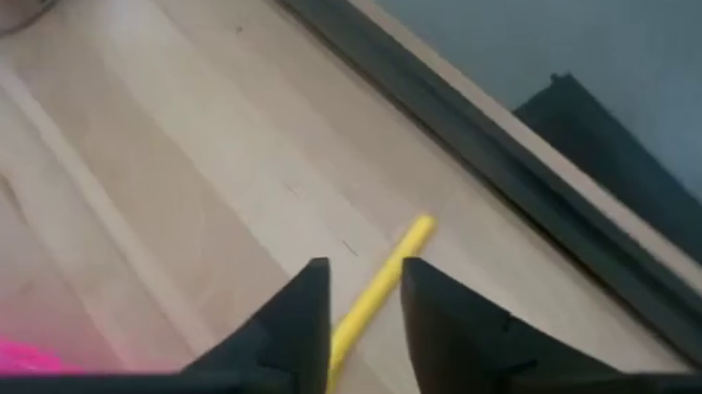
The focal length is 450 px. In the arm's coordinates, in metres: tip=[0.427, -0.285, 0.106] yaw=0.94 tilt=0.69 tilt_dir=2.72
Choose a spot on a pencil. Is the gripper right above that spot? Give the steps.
Pencil: pixel (387, 268)
Going straight down, the gripper lands at: (389, 317)
Gap right in the picture ~ 0.001 m
Gap up in the picture ~ 0.023 m
Picture right, in the arm's axes = (cos(yaw), sin(yaw)) = (cos(0.94), sin(0.94)) = (0.590, 0.808)
Picture up, in the arm's axes = (-sin(yaw), cos(yaw)) = (-0.808, 0.590)
Move = gap right * picture right + gap up * picture up = 0.001 * (0.590, 0.808) + 0.023 * (-0.808, 0.590) = (-0.018, 0.014) m
Goal = tip + move = (0.427, -0.285) + (-0.018, 0.014) = (0.409, -0.271) m
Distance to move = sqrt((-0.018)**2 + 0.014**2) = 0.023 m
Lined up (within 0.02 m)? 0.023 >= 0.02, so no
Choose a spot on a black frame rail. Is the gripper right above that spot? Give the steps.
Black frame rail: pixel (538, 194)
Going straight down, the gripper lands at: (389, 317)
Gap right in the picture ~ 0.069 m
Gap up in the picture ~ 0.052 m
Picture right, in the arm's axes = (cos(yaw), sin(yaw)) = (cos(0.94), sin(0.94)) = (0.590, 0.808)
Picture up, in the arm's axes = (-sin(yaw), cos(yaw)) = (-0.808, 0.590)
Move = gap right * picture right + gap up * picture up = 0.069 * (0.590, 0.808) + 0.052 * (-0.808, 0.590) = (-0.001, 0.086) m
Goal = tip + move = (0.427, -0.285) + (-0.001, 0.086) = (0.426, -0.199) m
Distance to move = sqrt((-0.001)**2 + 0.086**2) = 0.086 m
Lined up (within 0.02 m)? 0.086 >= 0.02, so no
